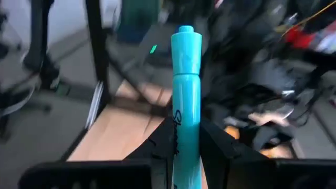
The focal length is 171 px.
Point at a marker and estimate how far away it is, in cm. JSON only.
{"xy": [186, 74], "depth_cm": 9.3}
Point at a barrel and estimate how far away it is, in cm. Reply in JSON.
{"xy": [184, 120], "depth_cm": 9.3}
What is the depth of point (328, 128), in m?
2.005
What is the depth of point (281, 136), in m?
0.246
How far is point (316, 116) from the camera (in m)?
2.159
